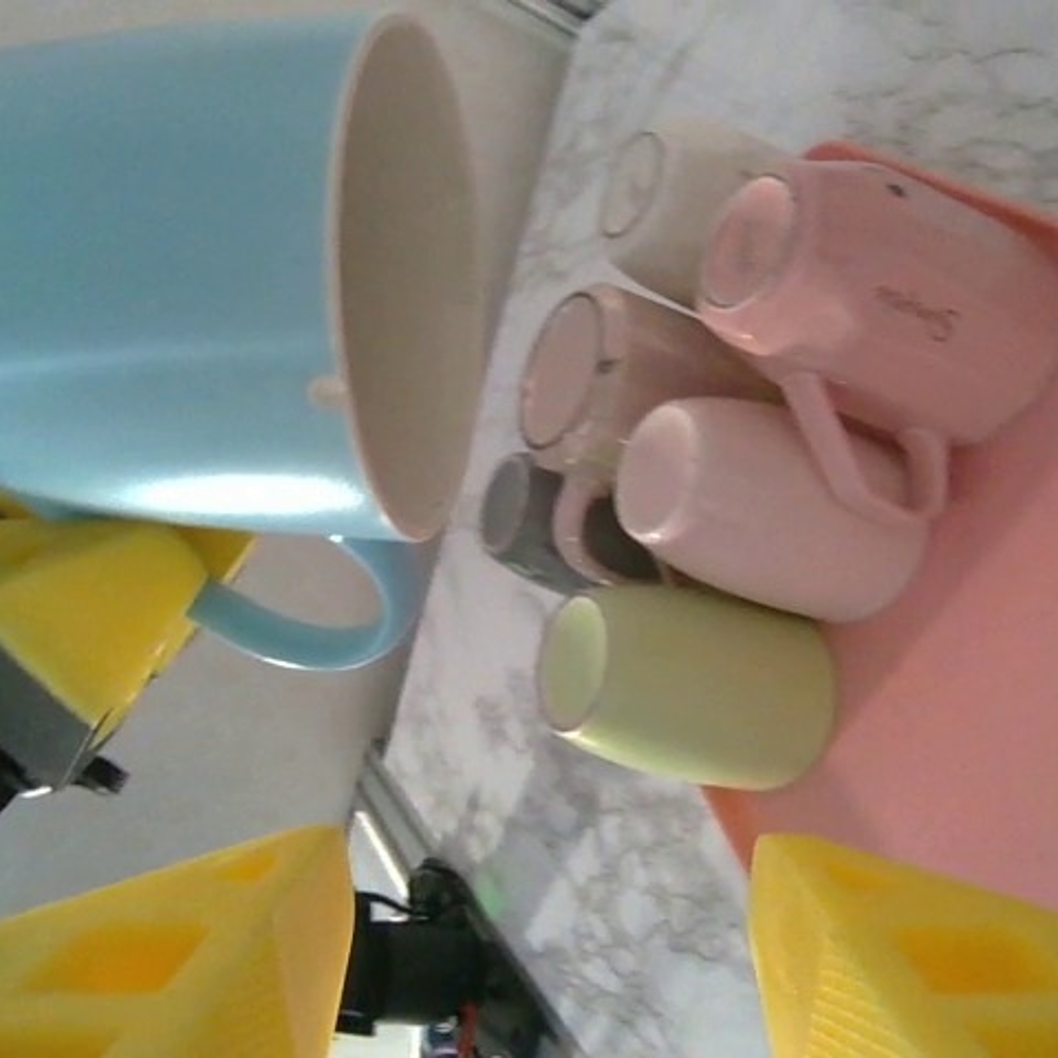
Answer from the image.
Taking its longest dimension, the pink mug at <895, 309> measures about 125 millimetres.
As for the light blue mug at <162, 276> and the pink mug at <895, 309>, the farther away is the pink mug.
The estimated width of the pink mug at <895, 309> is 86 millimetres.
